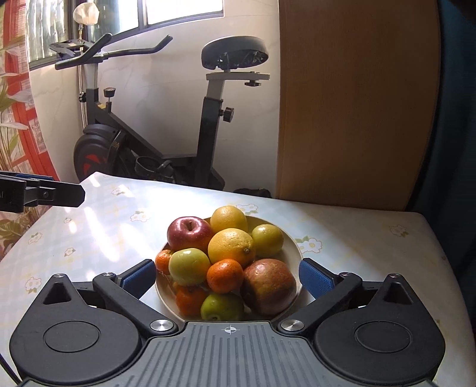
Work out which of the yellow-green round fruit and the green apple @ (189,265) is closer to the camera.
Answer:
green apple
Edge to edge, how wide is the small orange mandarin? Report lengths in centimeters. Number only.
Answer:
4
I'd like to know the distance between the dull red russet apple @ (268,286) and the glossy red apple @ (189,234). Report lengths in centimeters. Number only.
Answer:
12
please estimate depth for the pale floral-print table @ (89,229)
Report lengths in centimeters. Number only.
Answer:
38
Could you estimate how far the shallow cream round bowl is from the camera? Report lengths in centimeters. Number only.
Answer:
30
